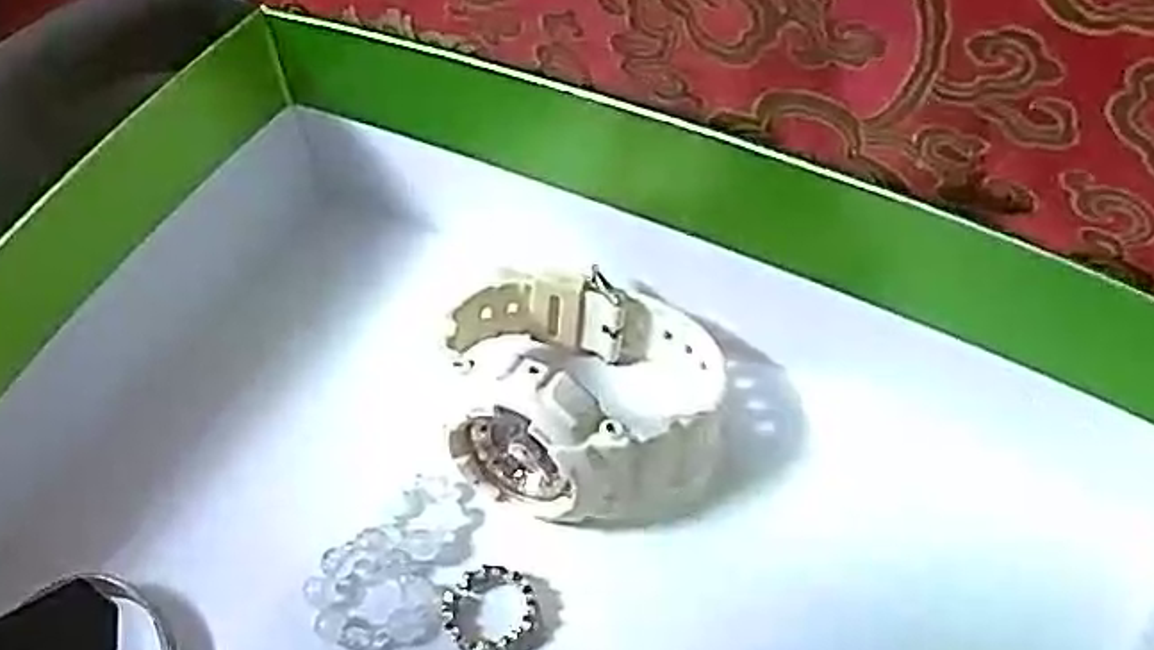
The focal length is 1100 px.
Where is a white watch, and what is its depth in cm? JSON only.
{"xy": [596, 393], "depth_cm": 25.0}
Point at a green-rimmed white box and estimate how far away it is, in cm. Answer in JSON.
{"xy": [923, 643], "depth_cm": 23.8}
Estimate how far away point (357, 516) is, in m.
0.260
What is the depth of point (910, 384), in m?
0.254
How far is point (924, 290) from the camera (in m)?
0.232
